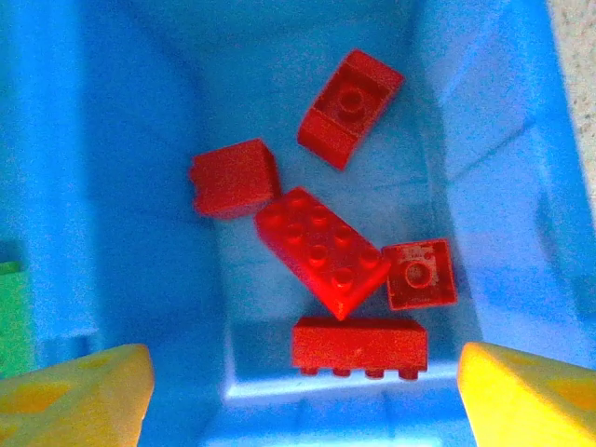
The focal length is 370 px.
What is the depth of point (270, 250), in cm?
21.3
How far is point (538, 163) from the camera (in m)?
0.10
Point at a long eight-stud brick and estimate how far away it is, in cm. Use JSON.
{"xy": [321, 250], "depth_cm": 17.7}
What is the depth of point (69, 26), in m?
0.12
